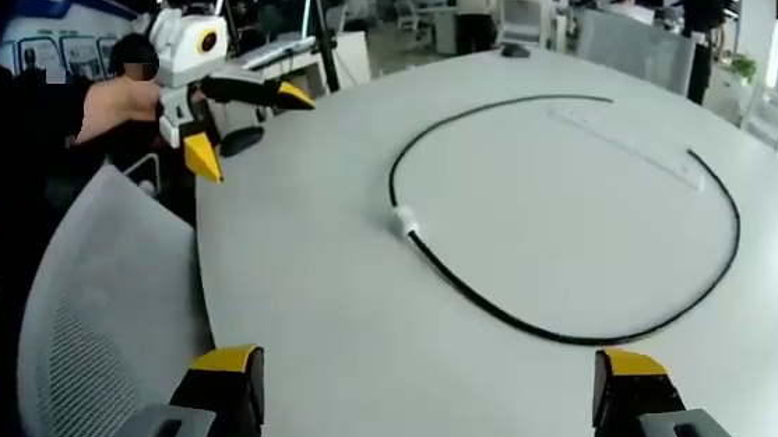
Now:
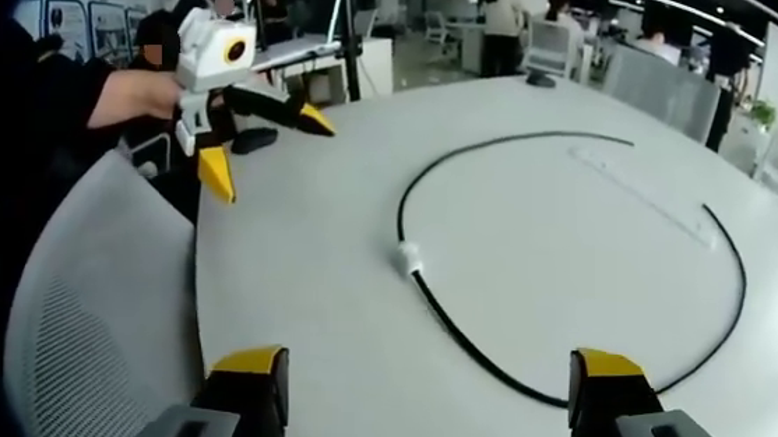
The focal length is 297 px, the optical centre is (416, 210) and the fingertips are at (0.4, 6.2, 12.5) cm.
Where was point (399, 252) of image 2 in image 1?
[394, 217]
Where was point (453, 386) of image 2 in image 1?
[460, 335]
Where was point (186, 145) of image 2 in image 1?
[171, 138]
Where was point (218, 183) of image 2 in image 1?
[206, 167]
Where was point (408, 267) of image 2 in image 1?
[404, 229]
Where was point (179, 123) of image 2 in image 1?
[162, 119]
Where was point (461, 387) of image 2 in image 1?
[469, 335]
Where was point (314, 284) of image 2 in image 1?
[315, 257]
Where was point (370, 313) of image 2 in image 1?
[372, 276]
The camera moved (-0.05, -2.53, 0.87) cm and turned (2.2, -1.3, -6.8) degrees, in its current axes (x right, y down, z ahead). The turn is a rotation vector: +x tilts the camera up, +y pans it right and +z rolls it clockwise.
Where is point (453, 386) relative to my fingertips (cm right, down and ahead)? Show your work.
Same point in image 1: (460, 335)
Lens distortion: too large to triangulate
Estimated depth ≈ 18.6 cm
Right of the camera ≈ 2.6 cm
Down from the camera ≈ 12.7 cm
From the fingertips = (right, down, depth) − fingertips = (2.6, 12.7, 18.6) − (0.4, 6.2, 12.5) = (2.2, 6.5, 6.1) cm
Would the fingertips close on that exact spot? no
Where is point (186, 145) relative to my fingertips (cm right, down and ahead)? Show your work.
Same point in image 1: (171, 138)
Lens distortion: too large to triangulate
Estimated depth ≈ 17.1 cm
Right of the camera ≈ -17.5 cm
Down from the camera ≈ -4.9 cm
From the fingertips = (right, down, depth) − fingertips = (-17.5, -4.9, 17.1) − (0.4, 6.2, 12.5) = (-17.9, -11.1, 4.6) cm
Would the fingertips close on that exact spot? no
